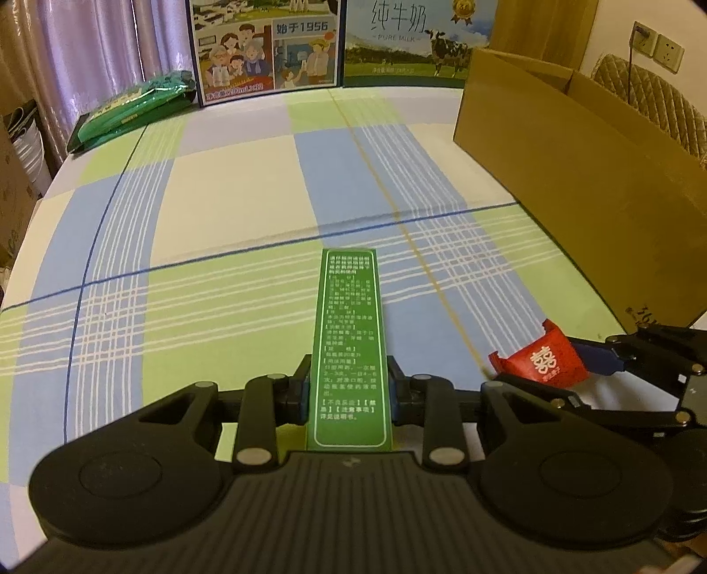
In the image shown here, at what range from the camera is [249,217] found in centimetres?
27.5

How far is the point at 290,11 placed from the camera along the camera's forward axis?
0.340 metres

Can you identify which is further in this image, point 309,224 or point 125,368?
point 309,224

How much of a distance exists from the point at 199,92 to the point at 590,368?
0.553 meters

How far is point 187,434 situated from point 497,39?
0.879m

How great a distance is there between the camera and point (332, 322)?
5.34 inches

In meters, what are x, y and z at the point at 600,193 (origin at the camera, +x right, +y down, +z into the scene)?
(0.206, -0.074, 0.209)

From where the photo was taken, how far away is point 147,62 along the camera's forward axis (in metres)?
0.894

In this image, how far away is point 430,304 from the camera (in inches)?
9.11

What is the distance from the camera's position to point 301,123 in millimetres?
382

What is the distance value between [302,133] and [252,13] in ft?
0.685

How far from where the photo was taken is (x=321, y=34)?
38.5 cm

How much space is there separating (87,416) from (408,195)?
0.327 meters

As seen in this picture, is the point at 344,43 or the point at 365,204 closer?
the point at 365,204

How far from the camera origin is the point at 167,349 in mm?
196

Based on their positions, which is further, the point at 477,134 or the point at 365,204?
the point at 477,134

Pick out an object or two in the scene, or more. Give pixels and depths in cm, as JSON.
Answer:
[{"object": "checked cloth", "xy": [230, 212], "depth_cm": 27.7}, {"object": "green box", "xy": [350, 336], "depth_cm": 13.1}]

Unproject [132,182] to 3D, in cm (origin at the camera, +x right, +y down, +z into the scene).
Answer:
(-25.0, -11.4, 30.2)
